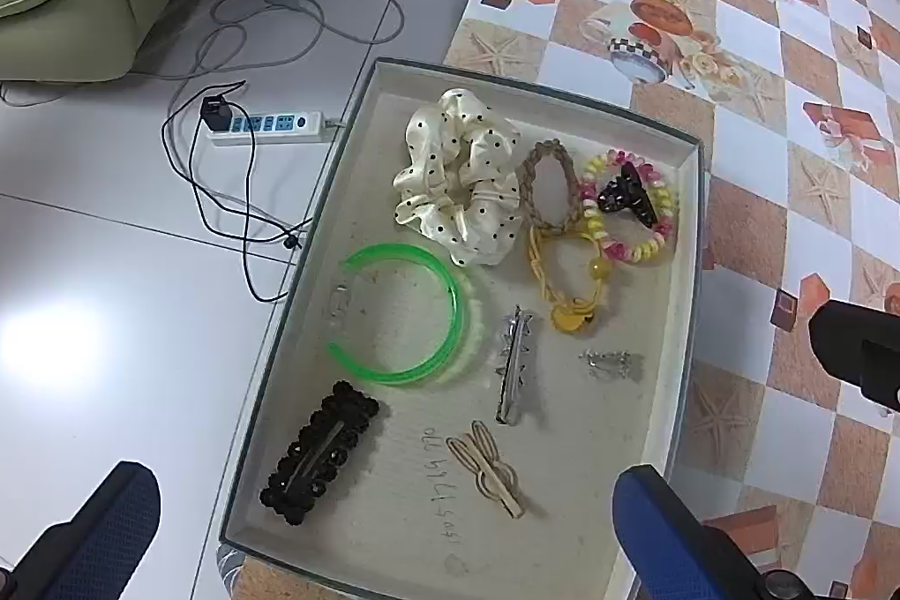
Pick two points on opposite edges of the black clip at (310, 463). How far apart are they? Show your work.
Real size ≈ 8.0 cm
Edges: (276, 512), (360, 392)
Size in pixels = sqrt((360 - 276)^2 + (512 - 392)^2) = 146 px
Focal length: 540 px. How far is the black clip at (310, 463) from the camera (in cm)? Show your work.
Depth = focal length * real size / size in pixels = 540 * 8.0 / 146 = 29.6 cm
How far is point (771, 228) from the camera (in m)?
0.298
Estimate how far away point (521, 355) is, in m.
0.288
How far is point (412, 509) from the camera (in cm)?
27.2
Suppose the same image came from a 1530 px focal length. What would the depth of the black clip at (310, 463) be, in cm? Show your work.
Depth = focal length * real size / size in pixels = 1530 * 8.0 / 146 = 83.8 cm
